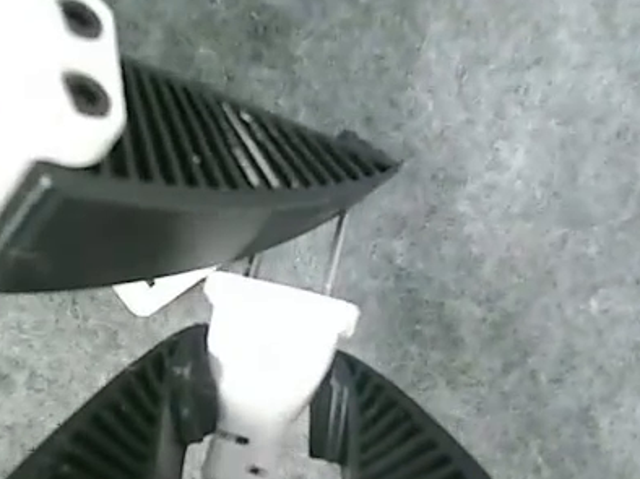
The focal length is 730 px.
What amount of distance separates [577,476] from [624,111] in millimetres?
117

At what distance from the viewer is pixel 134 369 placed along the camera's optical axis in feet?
0.370

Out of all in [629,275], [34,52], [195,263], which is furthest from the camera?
[629,275]

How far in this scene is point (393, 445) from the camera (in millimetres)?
101

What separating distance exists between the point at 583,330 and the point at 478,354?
0.113 ft

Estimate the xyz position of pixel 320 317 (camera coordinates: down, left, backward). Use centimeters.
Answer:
(1.2, 0.0, -11.6)

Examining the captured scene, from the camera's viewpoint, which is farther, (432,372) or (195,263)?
(432,372)

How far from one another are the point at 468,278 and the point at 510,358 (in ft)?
0.099

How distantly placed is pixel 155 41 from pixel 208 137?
104 millimetres

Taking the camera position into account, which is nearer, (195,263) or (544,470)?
(195,263)

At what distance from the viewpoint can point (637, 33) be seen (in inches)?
8.35

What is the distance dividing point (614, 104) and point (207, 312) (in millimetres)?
133

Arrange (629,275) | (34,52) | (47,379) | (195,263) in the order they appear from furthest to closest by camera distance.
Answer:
(629,275), (47,379), (195,263), (34,52)

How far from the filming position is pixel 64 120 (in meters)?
0.072

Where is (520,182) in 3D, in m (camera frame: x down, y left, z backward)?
(-0.017, -0.059, -0.215)

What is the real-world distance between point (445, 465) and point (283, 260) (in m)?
0.119

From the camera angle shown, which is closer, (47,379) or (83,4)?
(83,4)

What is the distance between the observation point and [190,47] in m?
0.192

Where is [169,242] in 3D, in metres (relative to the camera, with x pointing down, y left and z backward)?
(0.000, 0.019, -0.091)

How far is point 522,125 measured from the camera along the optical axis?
212 mm

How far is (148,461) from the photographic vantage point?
0.096m

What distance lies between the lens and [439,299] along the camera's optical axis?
0.719 ft

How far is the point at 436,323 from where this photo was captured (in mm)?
221
